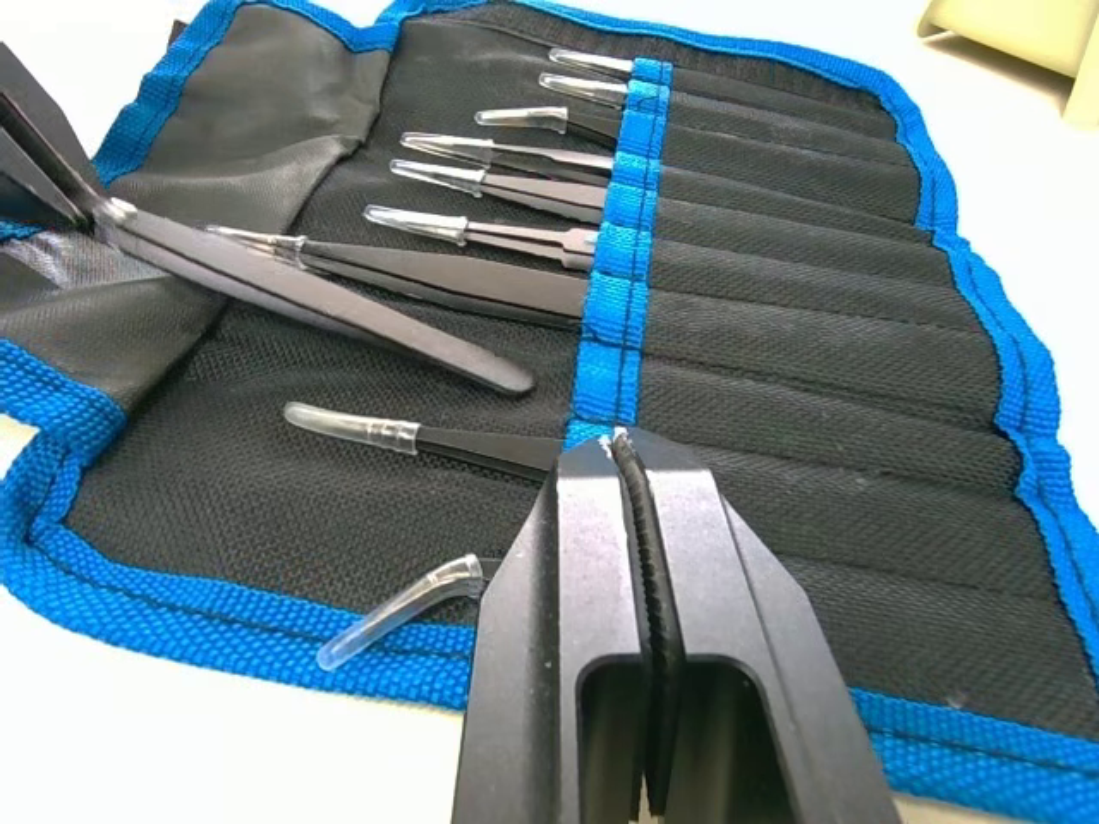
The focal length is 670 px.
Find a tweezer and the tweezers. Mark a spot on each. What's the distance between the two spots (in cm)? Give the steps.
Tweezer: pixel (570, 248), depth ~ 16.4 cm
Tweezers: pixel (467, 284), depth ~ 15.2 cm
Gap across the image ~ 2.6 cm
Depth gap = 16.4 - 15.2 = 1.2 cm
Straight-line distance = sqrt(gap across the image**2 + depth gap**2) = sqrt(2.6**2 + 1.2**2) = 2.9 cm
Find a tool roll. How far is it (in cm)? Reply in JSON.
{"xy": [792, 318], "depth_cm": 15.3}
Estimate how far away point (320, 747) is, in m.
0.095
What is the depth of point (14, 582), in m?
0.101
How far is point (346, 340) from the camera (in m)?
0.138
